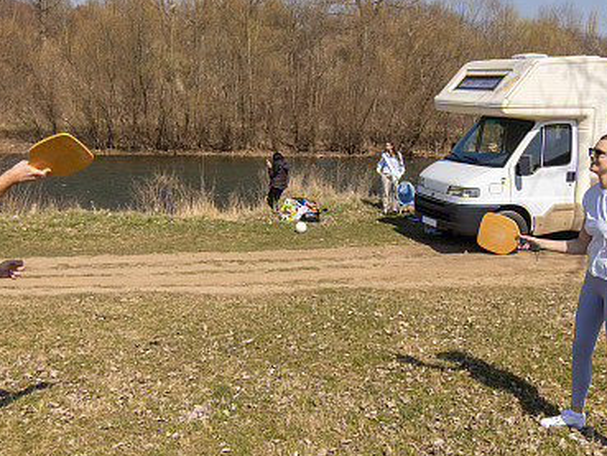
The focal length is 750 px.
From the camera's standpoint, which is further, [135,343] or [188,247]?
[188,247]

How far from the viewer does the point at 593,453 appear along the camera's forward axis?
5.99 meters

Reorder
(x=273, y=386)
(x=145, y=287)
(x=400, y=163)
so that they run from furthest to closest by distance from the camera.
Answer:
1. (x=400, y=163)
2. (x=145, y=287)
3. (x=273, y=386)

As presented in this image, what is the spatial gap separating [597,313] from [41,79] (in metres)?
42.7

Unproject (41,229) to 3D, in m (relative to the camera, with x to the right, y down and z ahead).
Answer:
(-5.60, 0.04, 16.49)

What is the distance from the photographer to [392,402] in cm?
705

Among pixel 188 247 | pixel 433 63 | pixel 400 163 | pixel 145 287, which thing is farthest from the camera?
pixel 433 63

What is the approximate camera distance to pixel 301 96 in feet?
148

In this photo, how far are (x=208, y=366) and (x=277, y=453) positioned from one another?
7.01 ft

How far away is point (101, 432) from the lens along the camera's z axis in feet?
21.3

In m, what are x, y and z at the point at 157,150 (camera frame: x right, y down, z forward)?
(-8.64, -4.57, 45.33)

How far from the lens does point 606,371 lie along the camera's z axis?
7658 mm

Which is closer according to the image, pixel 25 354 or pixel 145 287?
pixel 25 354

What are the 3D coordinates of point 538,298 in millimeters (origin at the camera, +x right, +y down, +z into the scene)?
(3470, 1042, 10905)

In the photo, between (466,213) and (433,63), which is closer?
(466,213)

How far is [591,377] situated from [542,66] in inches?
328

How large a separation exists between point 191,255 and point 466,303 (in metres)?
5.98

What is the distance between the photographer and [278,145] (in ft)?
147

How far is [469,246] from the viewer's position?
15330mm

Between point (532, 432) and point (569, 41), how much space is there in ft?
174

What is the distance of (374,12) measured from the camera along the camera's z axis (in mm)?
50638

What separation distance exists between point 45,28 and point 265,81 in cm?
1824

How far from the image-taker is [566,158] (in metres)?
14.2
